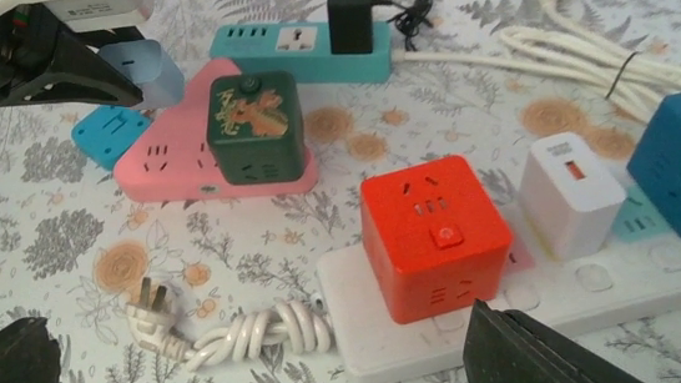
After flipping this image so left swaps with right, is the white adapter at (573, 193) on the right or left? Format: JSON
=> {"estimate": "left"}
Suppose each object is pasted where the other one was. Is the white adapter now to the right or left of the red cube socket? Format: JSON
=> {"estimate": "left"}
